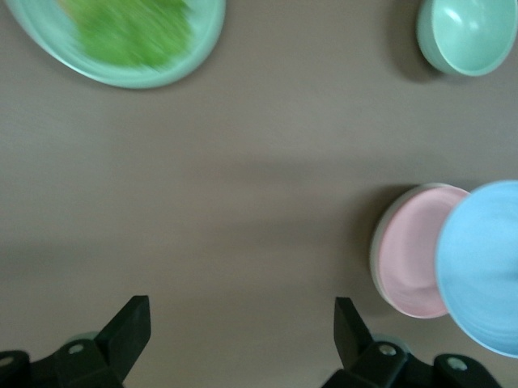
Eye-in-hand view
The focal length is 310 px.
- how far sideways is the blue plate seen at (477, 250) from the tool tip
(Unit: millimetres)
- 313 mm to the right, more or less.
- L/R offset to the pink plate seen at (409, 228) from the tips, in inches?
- Just about 8.6 in to the right.
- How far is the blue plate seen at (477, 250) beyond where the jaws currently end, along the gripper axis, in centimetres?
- Something like 26.9 cm.
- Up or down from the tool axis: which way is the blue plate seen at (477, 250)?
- Move down.
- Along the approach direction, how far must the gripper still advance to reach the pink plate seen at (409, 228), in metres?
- Around 0.276 m to go.
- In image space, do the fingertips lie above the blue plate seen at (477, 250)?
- No.
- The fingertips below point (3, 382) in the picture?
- No.
